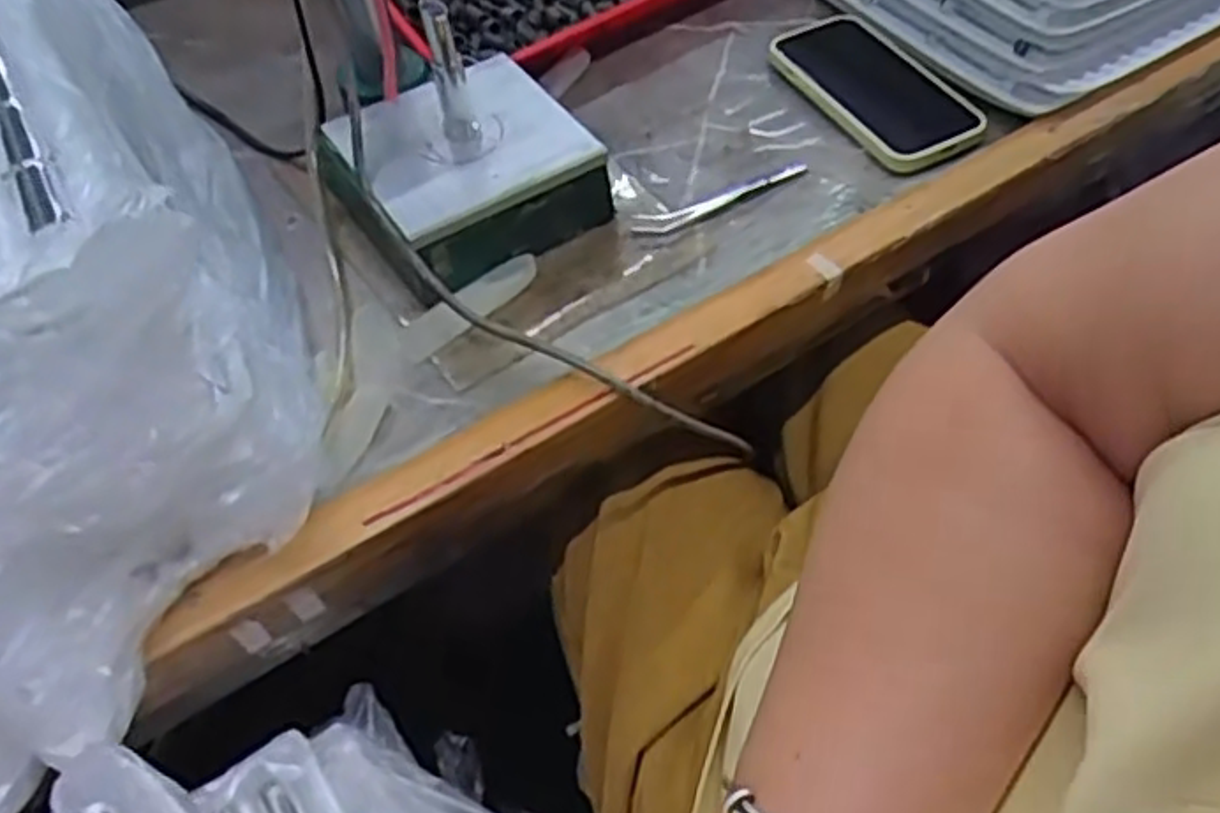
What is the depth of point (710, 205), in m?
0.60
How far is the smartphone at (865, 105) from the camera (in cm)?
65.7
